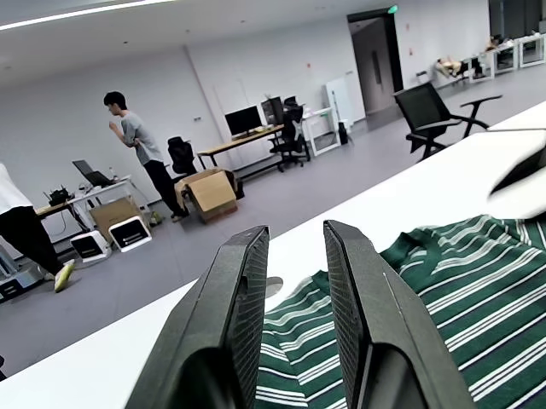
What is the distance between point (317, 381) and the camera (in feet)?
0.782

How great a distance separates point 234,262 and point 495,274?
1.073ft

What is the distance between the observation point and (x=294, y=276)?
1.328 feet

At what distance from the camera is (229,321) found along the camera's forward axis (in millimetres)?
56

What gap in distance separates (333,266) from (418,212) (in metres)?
0.452

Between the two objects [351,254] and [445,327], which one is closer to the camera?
[351,254]

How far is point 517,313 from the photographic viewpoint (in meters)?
0.238

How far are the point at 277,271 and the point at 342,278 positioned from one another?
1.230 feet

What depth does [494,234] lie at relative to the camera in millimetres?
336

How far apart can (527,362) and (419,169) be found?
54.7 centimetres

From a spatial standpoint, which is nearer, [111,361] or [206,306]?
[206,306]

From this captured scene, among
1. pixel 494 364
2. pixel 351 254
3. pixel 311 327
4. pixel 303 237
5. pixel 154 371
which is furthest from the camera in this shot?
pixel 303 237

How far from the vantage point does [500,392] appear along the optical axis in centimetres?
19.6

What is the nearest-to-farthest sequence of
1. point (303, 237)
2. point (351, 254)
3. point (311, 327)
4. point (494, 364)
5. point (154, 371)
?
point (154, 371) → point (351, 254) → point (494, 364) → point (311, 327) → point (303, 237)

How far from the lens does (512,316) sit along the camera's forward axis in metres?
0.238

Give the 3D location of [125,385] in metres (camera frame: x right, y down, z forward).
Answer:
(-0.195, 0.205, 0.316)

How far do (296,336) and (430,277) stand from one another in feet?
0.557

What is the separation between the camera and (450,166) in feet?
2.056

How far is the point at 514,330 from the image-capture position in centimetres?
22.8

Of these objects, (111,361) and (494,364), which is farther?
(111,361)

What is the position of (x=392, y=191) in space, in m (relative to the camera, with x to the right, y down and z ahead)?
(0.245, -0.062, 0.587)

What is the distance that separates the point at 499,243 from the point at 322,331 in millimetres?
246

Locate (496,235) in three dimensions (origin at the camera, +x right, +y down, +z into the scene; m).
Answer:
(0.273, 0.022, 0.333)
